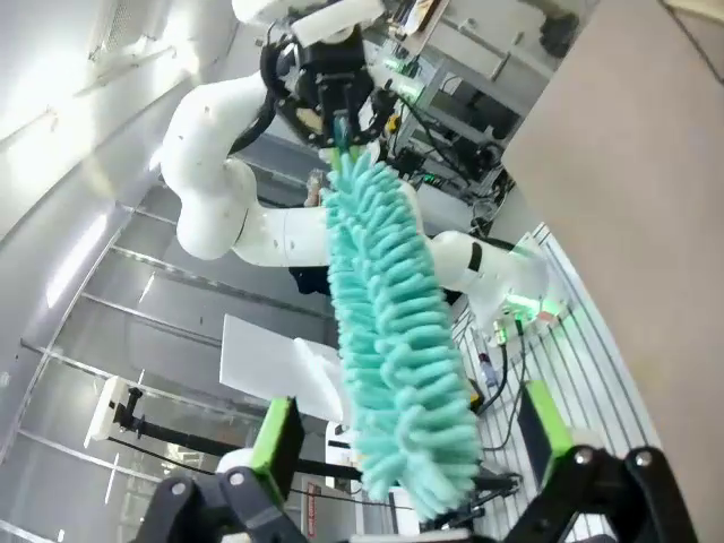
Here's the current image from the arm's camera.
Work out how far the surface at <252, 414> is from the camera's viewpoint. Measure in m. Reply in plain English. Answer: The camera is separated from the surface at <252, 414> by 2.88 m.
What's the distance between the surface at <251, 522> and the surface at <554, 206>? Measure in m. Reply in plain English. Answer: The direct distance between the surface at <251, 522> and the surface at <554, 206> works out to 0.66 m.
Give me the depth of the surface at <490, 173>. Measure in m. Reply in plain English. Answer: Relative to the camera, the surface at <490, 173> sits at a depth of 2.05 m.
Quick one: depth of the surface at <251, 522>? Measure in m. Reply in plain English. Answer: Measured from the camera, the surface at <251, 522> is 0.08 m away.
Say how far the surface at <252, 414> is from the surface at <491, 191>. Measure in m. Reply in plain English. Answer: As the crow flies, the surface at <252, 414> to the surface at <491, 191> is 2.22 m.
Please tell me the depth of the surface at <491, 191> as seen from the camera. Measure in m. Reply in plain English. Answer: The camera sees the surface at <491, 191> at a depth of 2.08 m.
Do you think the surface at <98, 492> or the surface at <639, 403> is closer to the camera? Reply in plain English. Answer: Of the surface at <98, 492> and the surface at <639, 403>, nearest the camera position is the surface at <639, 403>.
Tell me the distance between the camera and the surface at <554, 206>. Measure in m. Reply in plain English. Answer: From where the picture was taken, the surface at <554, 206> is about 0.61 m away.
